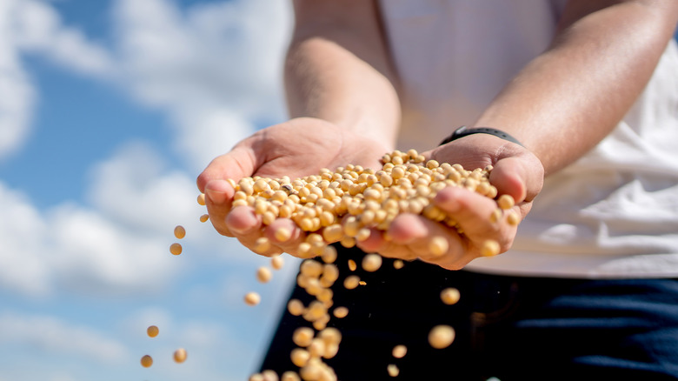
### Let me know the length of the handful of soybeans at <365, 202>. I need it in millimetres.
Maybe 191 millimetres.

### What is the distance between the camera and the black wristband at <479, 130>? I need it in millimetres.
Estimated at 673 millimetres.

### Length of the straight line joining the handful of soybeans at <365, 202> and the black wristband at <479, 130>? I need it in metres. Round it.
They're about 0.11 metres apart.

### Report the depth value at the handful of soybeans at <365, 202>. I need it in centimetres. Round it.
62 centimetres.

